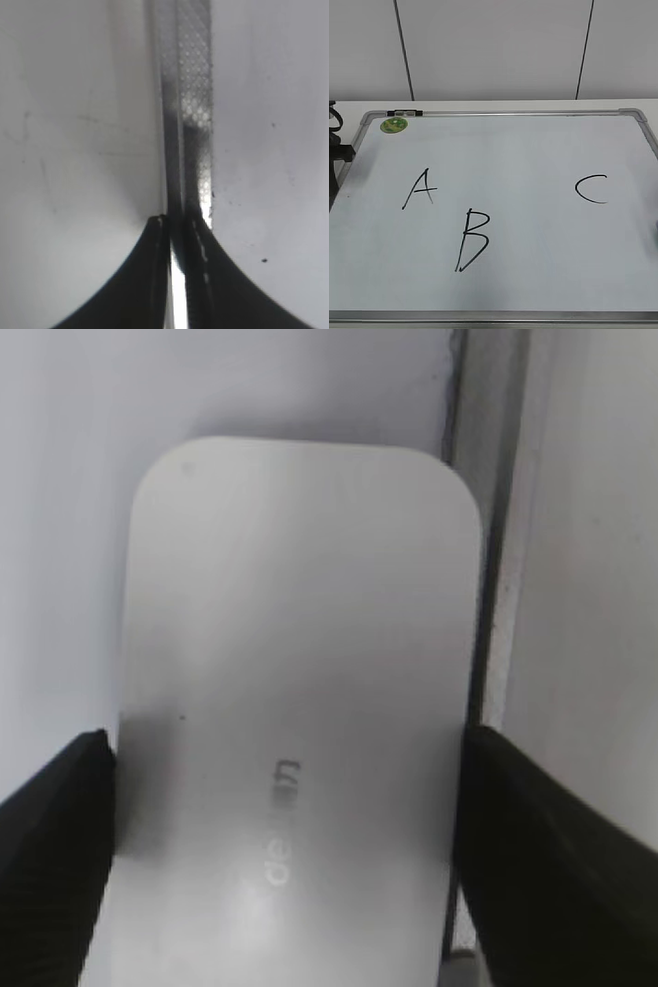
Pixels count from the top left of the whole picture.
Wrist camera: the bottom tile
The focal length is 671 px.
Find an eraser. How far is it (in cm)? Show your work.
Position in the image: (300, 727)
Edges: (120, 708), (461, 731)
Apparent size = sqrt((461 - 120)^2 + (731 - 708)^2) = 342 px
True size: about 5.8 cm
Distance from the camera = focal length * true size / apparent size = 671 * 5.8 / 342 = 11.4 cm
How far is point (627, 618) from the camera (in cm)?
15.9
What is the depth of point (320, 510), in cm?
11.3
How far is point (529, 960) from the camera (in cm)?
8.9
